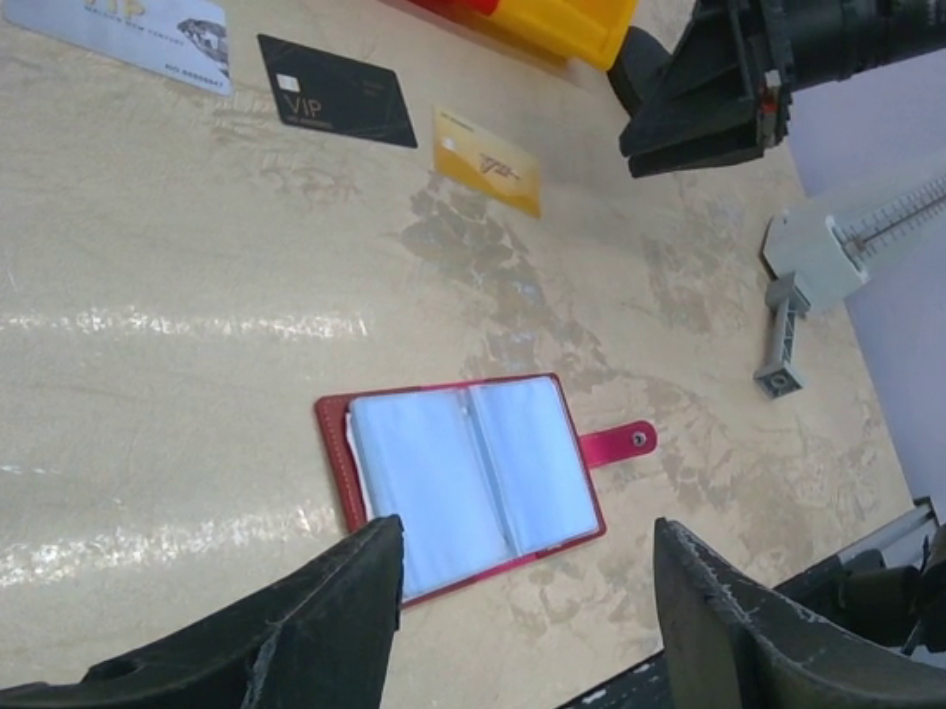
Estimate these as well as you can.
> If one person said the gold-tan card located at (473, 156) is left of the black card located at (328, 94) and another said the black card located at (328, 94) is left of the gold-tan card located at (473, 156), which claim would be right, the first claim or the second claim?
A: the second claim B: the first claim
A
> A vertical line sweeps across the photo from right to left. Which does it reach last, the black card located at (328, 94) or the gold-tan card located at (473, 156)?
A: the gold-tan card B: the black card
B
